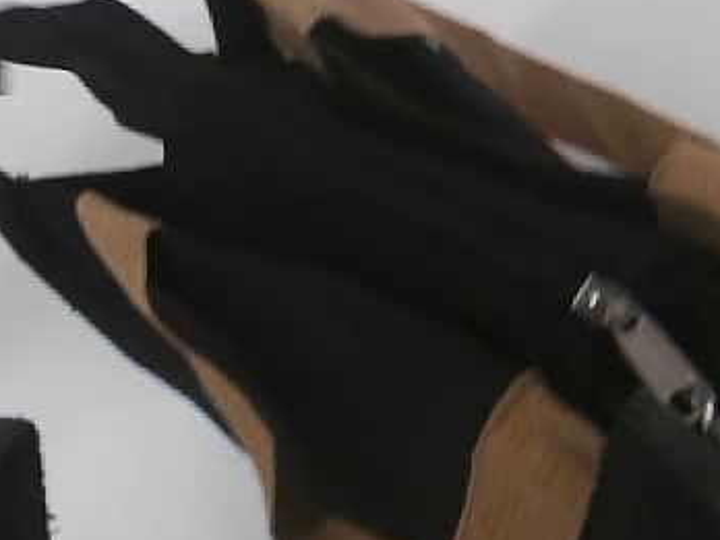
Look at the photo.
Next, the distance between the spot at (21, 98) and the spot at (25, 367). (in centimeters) Roughly 16.6 cm.
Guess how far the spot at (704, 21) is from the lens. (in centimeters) Roughly 42.7 cm.
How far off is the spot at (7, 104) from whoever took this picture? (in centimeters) Roughly 57.6 cm.
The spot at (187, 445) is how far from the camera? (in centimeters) Roughly 44.3 cm.
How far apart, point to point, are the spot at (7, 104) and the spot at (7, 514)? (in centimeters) Roughly 51.2 cm.
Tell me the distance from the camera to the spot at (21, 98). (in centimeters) Roughly 57.3 cm.
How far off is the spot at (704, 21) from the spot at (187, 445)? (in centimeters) Roughly 28.3 cm.
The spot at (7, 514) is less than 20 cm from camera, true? Yes.
